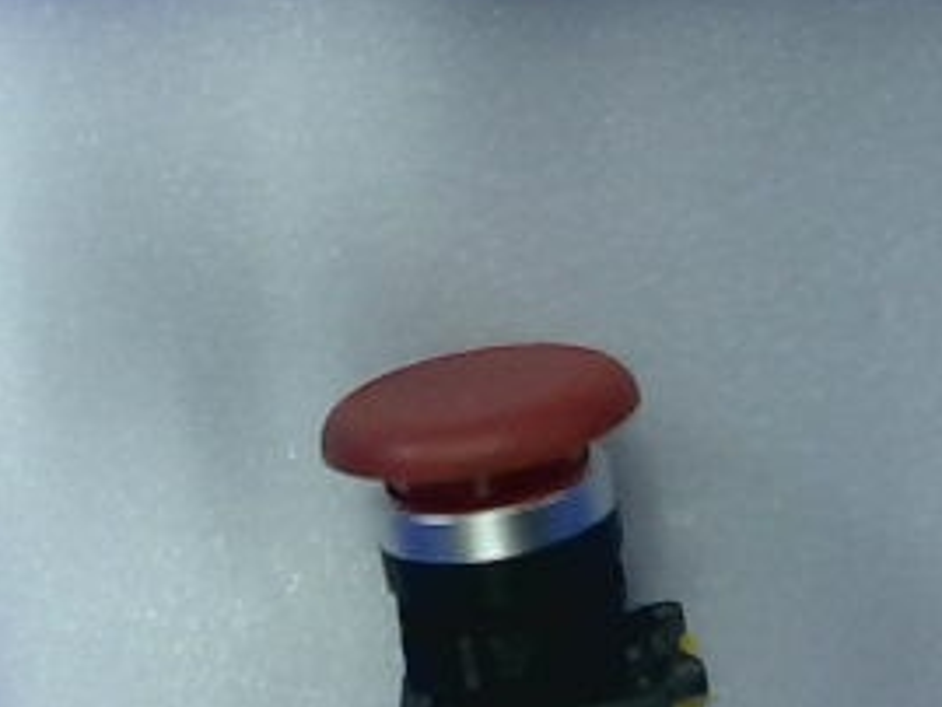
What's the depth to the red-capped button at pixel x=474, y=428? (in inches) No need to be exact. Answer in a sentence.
The red-capped button at pixel x=474, y=428 appears at a camera distance of 7 inches.
